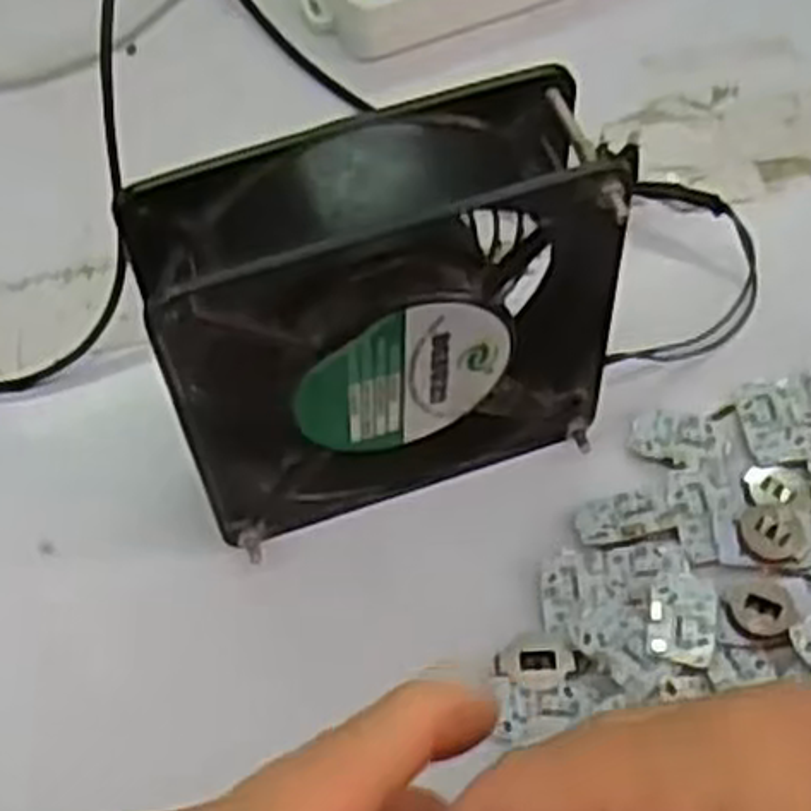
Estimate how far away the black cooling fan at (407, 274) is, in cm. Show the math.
Opposite edges: (144, 325), (636, 161)
Actual size ≈ 14.1 cm
Size in pixels = √((636 - 144)² + (325 - 161)²) = 519 px
Focal length ≈ 1240 px
Depth = focal length · actual size / size in pixels = 1240 · 14.1 / 519 = 33.7 cm
